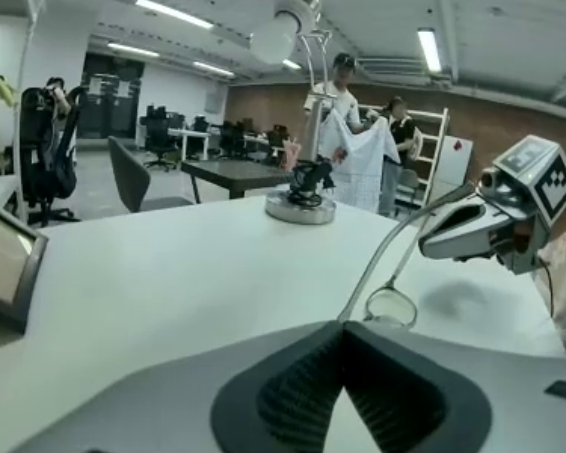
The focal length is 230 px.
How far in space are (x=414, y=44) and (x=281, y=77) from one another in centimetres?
308.7

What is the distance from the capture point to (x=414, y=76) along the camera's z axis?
10.927 ft

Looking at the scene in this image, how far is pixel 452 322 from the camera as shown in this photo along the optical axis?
192mm

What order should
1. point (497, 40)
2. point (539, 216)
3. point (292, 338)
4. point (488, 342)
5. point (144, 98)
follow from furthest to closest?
point (144, 98) → point (497, 40) → point (488, 342) → point (539, 216) → point (292, 338)

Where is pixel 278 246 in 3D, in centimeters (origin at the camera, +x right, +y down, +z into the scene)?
(-0.7, 3.0, 33.8)

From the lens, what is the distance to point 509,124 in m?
2.659

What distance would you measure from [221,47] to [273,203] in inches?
225.55

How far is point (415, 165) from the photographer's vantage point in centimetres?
378.3

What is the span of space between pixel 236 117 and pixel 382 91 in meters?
3.726

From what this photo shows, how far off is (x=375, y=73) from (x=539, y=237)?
5.054 meters

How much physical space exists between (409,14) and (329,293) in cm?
362.3

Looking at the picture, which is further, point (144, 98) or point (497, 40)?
point (144, 98)

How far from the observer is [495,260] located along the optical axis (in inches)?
12.91

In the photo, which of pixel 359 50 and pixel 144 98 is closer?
pixel 359 50

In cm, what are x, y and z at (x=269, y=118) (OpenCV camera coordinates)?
(-40.7, -258.1, 521.1)

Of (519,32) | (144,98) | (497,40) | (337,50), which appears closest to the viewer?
(519,32)

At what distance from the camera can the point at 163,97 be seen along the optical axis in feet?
16.863

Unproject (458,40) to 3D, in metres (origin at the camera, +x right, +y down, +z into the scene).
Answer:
(2.379, -2.730, 1.994)

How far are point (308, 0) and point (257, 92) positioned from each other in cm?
604.4

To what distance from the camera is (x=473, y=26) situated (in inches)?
61.75

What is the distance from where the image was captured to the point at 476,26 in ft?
5.054

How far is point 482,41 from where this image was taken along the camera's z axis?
1757mm

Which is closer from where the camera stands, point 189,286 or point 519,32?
point 189,286
